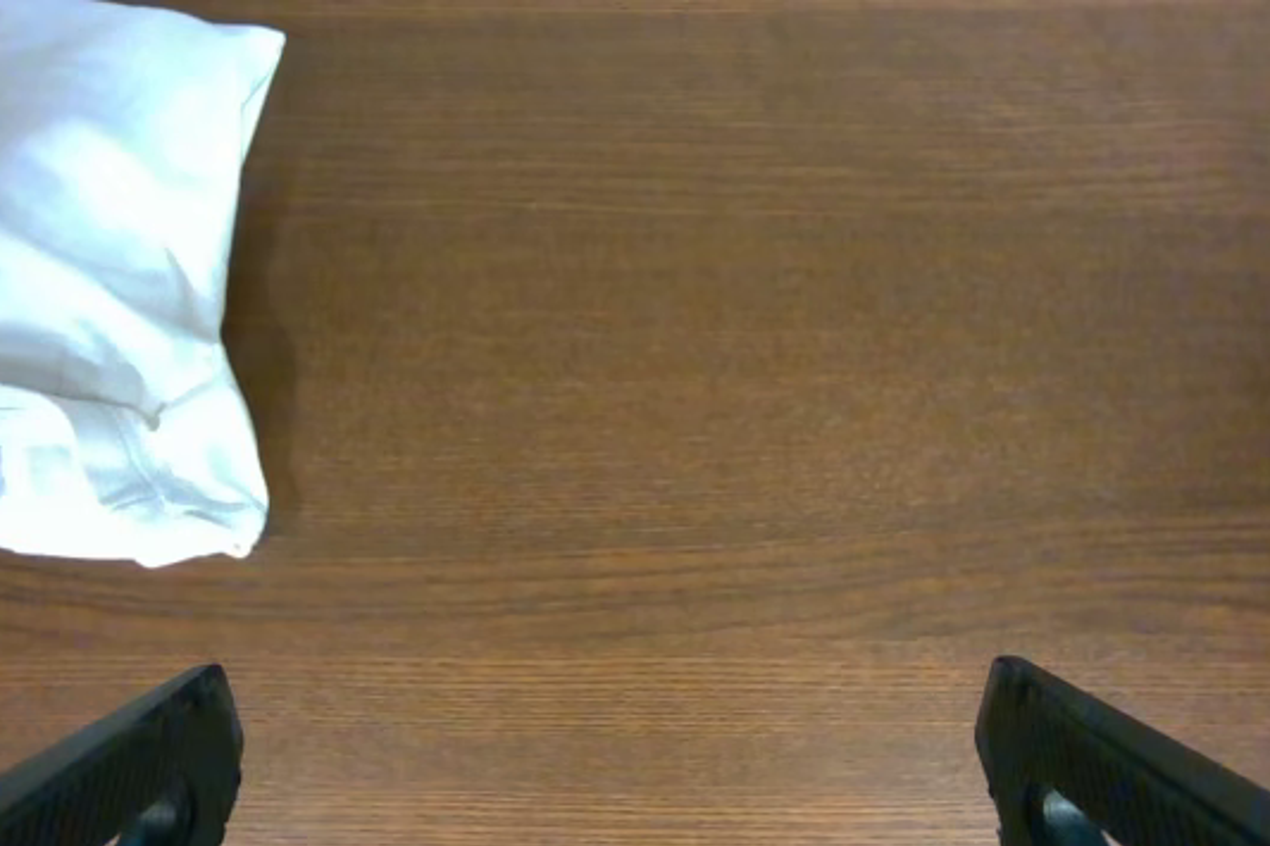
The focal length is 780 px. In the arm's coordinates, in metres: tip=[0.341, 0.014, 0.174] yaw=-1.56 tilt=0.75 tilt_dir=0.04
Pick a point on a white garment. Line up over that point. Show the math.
White garment: at (55, 284)
Spot straight below the gripper: (626, 681)
Offset right in the image ≈ -0.202 m
Offset up in the image ≈ 0.132 m
Image right, in the arm's axes = (cos(yaw), sin(yaw)) = (cos(-1.56), sin(-1.56)) = (0.011, -1.000)
Image up, in the arm's axes = (-sin(yaw), cos(yaw)) = (1.000, 0.011)
Move = offset right * image right + offset up * image up = -0.202 * (0.011, -1.000) + 0.132 * (1.000, 0.011) = (0.130, 0.203) m
Target = tip + move = (0.341, 0.014) + (0.130, 0.203) = (0.471, 0.217) m
Distance to move = sqrt(0.130^2 + 0.203^2) = 0.241 m
Lined up before moving (within 0.02 m)? 0.241 >= 0.02, so no
